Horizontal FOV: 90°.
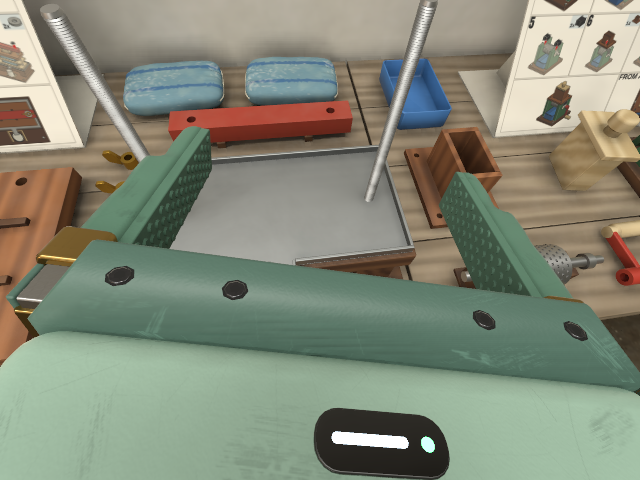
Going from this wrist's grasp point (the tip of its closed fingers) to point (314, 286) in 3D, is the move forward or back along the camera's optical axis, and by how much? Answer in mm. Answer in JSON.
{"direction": "back", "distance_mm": 85}

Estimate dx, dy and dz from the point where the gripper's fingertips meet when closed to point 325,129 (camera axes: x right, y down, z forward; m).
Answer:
(0.003, -0.158, 0.404)

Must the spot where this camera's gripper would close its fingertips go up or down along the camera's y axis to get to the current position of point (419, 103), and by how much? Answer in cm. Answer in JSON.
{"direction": "up", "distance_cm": 23.4}

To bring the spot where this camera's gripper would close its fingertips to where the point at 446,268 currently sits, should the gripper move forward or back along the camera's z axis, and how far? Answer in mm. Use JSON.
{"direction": "forward", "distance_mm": 316}

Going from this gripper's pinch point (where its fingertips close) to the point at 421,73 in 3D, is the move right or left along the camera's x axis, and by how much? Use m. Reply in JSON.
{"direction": "right", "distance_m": 0.203}

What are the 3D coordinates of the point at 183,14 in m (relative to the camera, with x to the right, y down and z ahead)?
(-0.241, -0.399, 0.566)

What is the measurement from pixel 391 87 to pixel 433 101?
96mm

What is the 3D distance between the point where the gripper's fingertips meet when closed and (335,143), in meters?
0.444

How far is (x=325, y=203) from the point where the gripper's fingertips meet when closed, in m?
0.251

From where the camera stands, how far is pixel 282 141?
0.567 metres

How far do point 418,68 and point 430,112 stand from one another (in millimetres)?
151

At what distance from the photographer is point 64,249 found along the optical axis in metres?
0.072

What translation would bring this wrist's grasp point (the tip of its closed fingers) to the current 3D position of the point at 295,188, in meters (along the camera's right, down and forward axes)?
(-0.037, -0.033, 0.259)

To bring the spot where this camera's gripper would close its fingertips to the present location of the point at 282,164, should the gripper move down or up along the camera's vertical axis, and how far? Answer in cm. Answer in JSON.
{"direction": "up", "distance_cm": 6.8}

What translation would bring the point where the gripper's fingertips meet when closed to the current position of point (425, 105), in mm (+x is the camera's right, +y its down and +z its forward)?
(199, -229, 473)

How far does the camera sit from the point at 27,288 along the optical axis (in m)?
0.065

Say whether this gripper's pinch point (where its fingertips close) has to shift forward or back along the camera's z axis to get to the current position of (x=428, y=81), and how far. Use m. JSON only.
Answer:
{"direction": "forward", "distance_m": 0.488}

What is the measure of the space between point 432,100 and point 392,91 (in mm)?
95

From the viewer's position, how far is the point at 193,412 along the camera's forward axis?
0.043 metres

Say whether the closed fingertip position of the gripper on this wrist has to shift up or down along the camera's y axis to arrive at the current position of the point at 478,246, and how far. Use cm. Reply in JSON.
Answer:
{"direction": "down", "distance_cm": 3.5}
